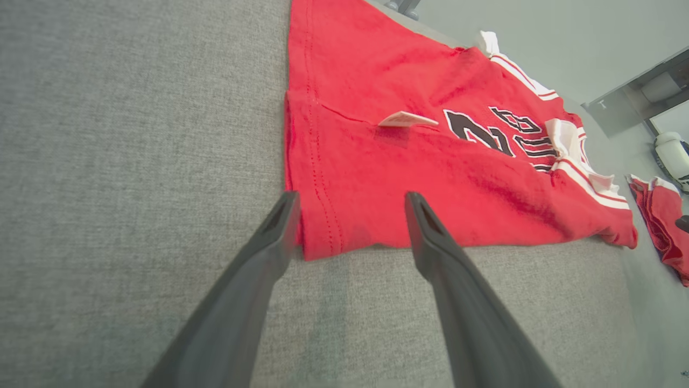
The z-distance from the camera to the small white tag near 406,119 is 175 millimetres.
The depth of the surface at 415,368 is 135 millimetres.
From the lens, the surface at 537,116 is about 305 millimetres away.
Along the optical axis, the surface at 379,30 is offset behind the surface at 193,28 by 85 millimetres.
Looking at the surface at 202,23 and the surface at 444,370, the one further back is the surface at 202,23.
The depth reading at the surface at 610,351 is 225 millimetres.
